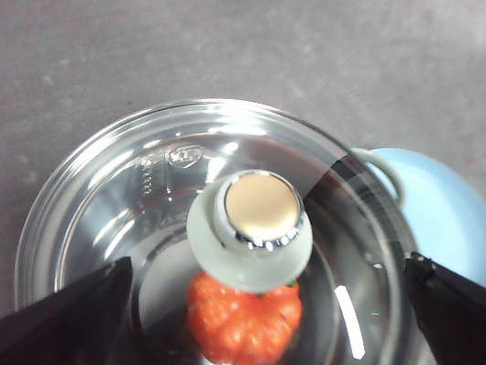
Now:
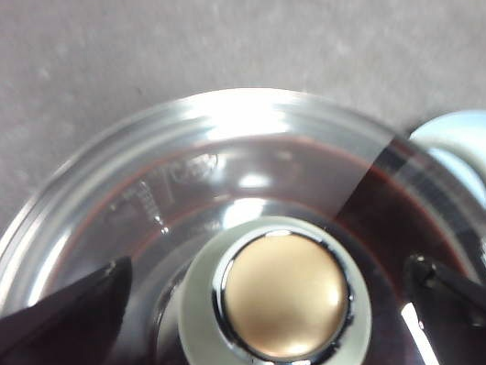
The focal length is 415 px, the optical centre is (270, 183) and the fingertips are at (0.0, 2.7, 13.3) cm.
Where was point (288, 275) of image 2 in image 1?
[264, 196]
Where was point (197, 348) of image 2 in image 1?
[202, 248]
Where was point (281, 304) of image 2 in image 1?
[259, 211]
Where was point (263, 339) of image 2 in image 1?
[247, 228]
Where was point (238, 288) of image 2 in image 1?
[233, 200]
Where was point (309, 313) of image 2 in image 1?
[275, 217]
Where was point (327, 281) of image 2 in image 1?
[287, 202]
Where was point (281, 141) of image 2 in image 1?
[255, 142]
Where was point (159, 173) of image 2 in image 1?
[159, 155]
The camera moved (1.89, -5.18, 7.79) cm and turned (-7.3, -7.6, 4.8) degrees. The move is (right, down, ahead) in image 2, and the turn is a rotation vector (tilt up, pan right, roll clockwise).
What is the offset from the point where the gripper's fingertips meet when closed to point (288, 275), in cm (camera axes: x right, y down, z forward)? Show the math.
Match in image 1: (264, 196)
Lens distortion: small
With the camera's turn undone = (264, 196) rotated by (7.3, 7.6, -4.8) degrees = (318, 141)
Parallax in y = 141 - 275 = -134 px
Pixels from centre = 141 - 183 = -42 px
Depth = (focal length * move down - pixels from centre * move ahead) / parallax = (415 * (-5.18) - (-42) * 7.79) / (-134) = (-2149.7 - (-327.18)) / (-134) = -1822.52 / (-134) = 13.6 cm
Right of the camera = (x - centre x) * depth / focal length = (288 - 270) * 13.6 / 415 = 0.6 cm
Down from the camera = (y - centre y) * depth / focal length = (275 - 183) * 13.6 / 415 = 3.0 cm
Offset = (right, down, depth) - fingertips = (0.6, 3.0, 13.6) - (0.0, 2.7, 13.3) = (0.6, 0.3, 0.3) cm
Would the fingertips close on that exact spot? yes
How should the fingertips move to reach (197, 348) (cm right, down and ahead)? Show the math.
Match in image 1: (202, 248)
Lens distortion: small
With the camera's turn undone = (202, 248) rotated by (7.3, 7.6, -4.8) degrees = (261, 197)
Parallax in y = 197 - 348 = -151 px
Pixels from centre = 197 - 183 = 14 px
Depth = (focal length * move down - pixels from centre * move ahead) / parallax = (415 * (-5.18) - 14 * 7.79) / (-151) = (-2149.7 - 109.06) / (-151) = -2258.76 / (-151) = 15.0 cm
Right of the camera = (x - centre x) * depth / focal length = (197 - 270) * 15.0 / 415 = -2.6 cm
Down from the camera = (y - centre y) * depth / focal length = (348 - 183) * 15.0 / 415 = 6.0 cm
Offset = (right, down, depth) - fingertips = (-2.6, 6.0, 15.0) - (0.0, 2.7, 13.3) = (-2.6, 3.3, 1.7) cm
Would the fingertips close on that exact spot? no
